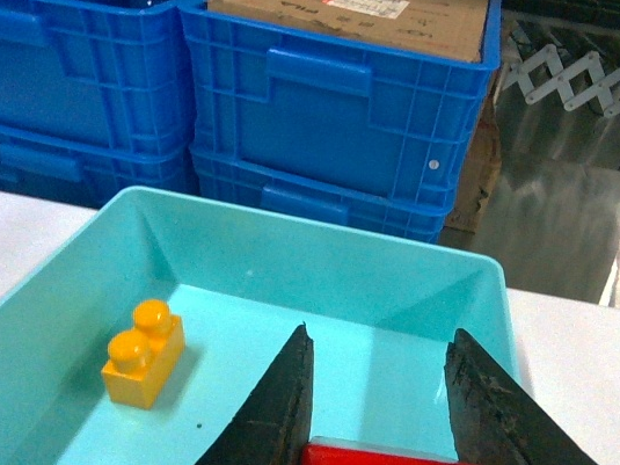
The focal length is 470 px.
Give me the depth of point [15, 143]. About 0.570 metres from the camera.
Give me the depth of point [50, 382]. About 0.334 metres from the camera.
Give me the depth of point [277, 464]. About 0.065 metres from the camera.
